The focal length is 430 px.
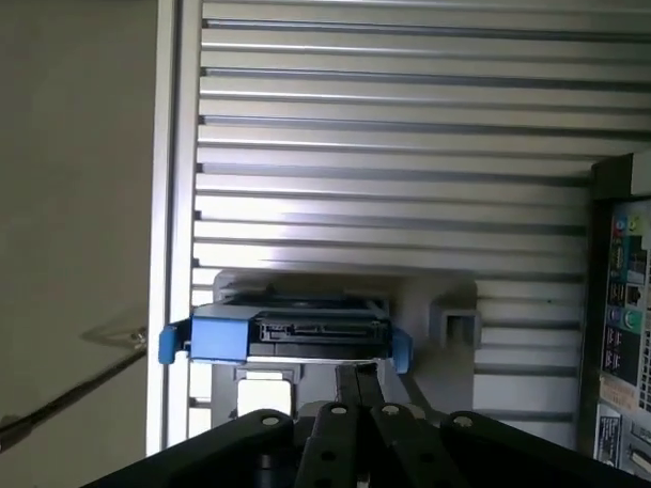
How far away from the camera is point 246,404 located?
334 millimetres

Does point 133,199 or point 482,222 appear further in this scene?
point 133,199

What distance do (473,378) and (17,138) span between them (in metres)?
1.426

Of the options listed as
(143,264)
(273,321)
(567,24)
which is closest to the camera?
(273,321)

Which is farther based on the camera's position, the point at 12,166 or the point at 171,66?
the point at 12,166

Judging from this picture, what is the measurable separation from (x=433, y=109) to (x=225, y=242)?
21.0 centimetres

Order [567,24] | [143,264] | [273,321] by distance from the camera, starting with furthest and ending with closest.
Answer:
1. [143,264]
2. [567,24]
3. [273,321]

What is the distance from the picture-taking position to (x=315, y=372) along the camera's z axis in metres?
0.346

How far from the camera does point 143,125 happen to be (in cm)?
120.5

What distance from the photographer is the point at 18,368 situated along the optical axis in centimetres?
120.6

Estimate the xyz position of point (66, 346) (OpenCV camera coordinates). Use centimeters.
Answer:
(-75.0, 29.8, 120.1)

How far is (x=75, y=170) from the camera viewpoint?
122.0 centimetres

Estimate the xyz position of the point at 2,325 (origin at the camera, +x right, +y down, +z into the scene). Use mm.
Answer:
(-951, 239, 1217)

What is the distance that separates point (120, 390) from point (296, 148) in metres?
1.103

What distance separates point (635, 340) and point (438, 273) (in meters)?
0.146

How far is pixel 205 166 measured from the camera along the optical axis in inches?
14.50

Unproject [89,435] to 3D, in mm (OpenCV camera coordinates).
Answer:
(-675, 547, 1178)

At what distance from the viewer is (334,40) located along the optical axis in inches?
14.35

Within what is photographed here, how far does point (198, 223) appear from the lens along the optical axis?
0.364 metres

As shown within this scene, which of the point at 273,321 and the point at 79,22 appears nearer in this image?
the point at 273,321

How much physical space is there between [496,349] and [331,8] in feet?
1.063

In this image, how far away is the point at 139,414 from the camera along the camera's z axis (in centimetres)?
117.0

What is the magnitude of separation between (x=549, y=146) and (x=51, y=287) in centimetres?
132.1
